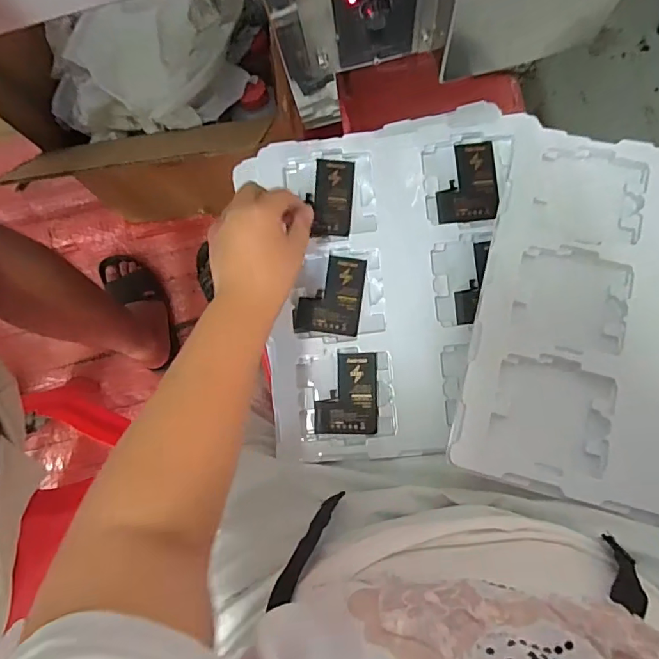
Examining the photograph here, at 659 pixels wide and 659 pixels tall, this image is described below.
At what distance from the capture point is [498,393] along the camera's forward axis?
0.406 meters

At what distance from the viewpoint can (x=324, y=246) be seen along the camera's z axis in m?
0.491

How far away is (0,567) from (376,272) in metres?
0.458

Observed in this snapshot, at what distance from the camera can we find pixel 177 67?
0.694 metres

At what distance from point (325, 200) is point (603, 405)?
310mm

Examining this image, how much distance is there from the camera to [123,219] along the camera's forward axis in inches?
38.76

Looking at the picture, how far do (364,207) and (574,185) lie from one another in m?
0.193

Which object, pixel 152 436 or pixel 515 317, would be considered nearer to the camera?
pixel 152 436

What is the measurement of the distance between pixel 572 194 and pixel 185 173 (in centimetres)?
63.4

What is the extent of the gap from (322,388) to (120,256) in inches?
28.89

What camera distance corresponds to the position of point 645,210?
16.87 inches

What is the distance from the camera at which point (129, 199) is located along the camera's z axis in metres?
0.915

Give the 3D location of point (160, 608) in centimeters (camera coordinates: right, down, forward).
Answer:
(-8.2, 13.6, 23.9)

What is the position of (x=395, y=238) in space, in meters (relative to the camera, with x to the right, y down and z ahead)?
(0.065, -0.089, 0.483)

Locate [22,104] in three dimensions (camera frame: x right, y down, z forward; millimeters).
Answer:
(-448, -328, 715)

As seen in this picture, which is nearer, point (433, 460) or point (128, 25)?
point (433, 460)

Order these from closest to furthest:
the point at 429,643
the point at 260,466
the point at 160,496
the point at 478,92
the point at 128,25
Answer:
the point at 429,643, the point at 160,496, the point at 260,466, the point at 128,25, the point at 478,92

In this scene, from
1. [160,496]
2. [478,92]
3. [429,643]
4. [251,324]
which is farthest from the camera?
[478,92]

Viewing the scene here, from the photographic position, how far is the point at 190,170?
0.835 m

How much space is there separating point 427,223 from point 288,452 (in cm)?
26.0

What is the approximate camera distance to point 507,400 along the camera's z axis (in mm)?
406

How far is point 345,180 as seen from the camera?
0.495m

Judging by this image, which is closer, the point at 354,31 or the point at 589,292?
the point at 354,31
